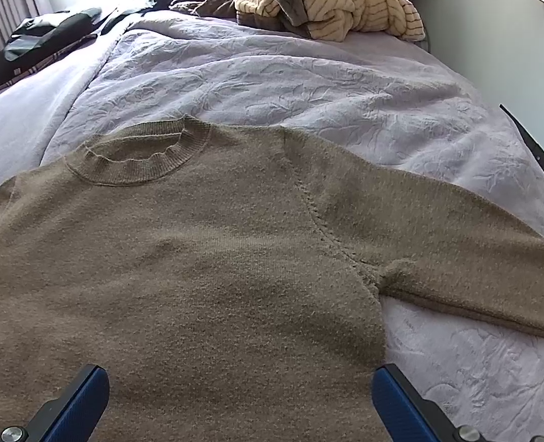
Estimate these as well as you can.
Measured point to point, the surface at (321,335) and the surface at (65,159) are 33.7 cm apart.
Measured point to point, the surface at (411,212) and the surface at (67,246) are 31.5 cm apart.
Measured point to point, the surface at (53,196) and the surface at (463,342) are 39.9 cm apart.
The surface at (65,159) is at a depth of 30.9 cm.
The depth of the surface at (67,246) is 23.9 cm.
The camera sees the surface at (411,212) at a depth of 26.9 cm.
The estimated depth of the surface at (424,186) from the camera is 28.4 cm.
